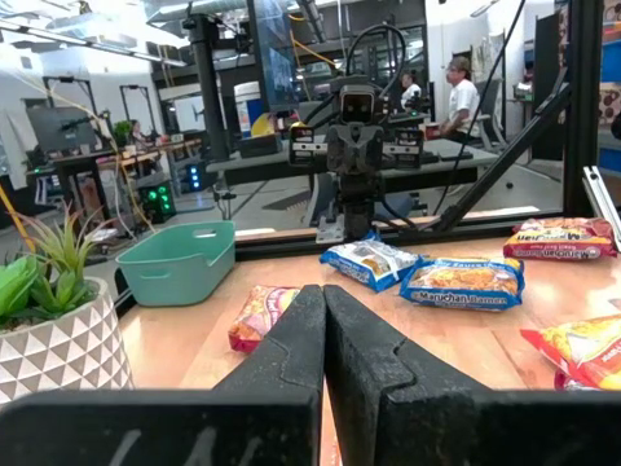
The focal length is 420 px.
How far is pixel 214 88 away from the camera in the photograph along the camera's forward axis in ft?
3.755

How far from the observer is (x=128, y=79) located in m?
5.286

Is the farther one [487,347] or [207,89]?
[207,89]

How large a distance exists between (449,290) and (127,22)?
221.26 inches

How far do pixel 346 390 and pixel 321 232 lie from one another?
733mm

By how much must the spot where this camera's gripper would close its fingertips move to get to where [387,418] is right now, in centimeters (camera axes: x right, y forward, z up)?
(0.7, -5.0, -0.6)

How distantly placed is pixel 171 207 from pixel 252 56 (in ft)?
12.990

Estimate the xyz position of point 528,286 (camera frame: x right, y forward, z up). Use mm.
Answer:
(275, 543, -68)

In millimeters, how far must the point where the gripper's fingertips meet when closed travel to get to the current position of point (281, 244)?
710

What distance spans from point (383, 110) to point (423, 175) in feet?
1.956

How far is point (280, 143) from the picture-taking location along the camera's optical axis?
119.6cm

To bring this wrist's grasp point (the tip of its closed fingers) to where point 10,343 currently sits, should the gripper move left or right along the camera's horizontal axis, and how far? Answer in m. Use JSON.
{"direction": "left", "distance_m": 0.226}

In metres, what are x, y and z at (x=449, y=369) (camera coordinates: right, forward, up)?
(0.021, 0.065, -0.021)

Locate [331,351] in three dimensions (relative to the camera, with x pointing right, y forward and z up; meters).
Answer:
(0.004, 0.088, -0.025)

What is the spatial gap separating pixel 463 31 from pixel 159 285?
5045 millimetres

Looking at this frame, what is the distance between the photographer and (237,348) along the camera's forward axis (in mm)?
454

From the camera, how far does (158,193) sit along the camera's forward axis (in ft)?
16.038

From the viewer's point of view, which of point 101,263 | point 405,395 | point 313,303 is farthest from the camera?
point 101,263

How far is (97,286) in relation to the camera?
384 millimetres

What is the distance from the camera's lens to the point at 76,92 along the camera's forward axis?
16.349ft

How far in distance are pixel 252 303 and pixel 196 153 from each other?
214.70 inches

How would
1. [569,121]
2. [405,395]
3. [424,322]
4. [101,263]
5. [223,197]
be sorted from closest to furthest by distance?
[405,395] < [424,322] < [569,121] < [223,197] < [101,263]

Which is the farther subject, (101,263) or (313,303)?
(101,263)

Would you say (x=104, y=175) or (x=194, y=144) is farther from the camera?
(x=194, y=144)

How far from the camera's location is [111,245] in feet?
13.509

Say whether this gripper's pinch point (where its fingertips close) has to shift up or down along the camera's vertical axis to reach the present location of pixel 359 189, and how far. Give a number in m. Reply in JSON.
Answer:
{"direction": "up", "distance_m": 0.095}

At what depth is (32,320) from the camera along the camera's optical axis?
12.43 inches
